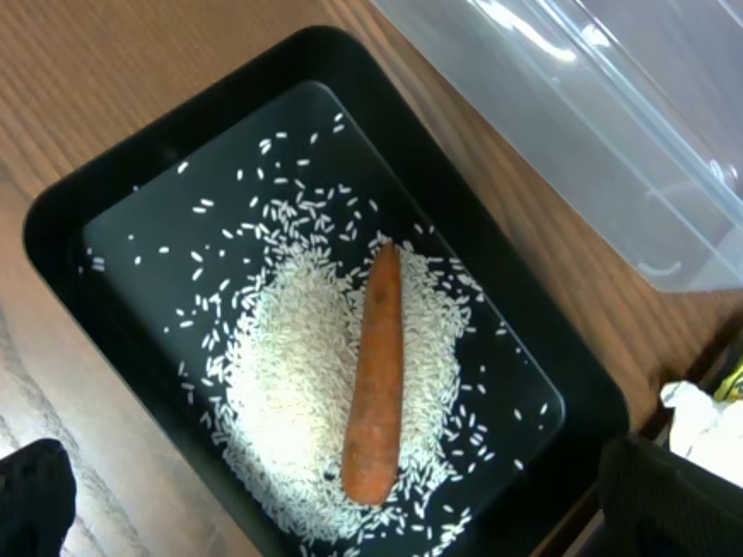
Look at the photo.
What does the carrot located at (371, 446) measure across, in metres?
Maybe 0.022 m.

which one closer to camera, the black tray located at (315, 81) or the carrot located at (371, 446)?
The carrot is nearer the lens.

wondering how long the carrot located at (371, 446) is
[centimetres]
Estimated 12.9 cm.

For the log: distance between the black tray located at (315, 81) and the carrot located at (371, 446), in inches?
The distance is about 7.7 in.

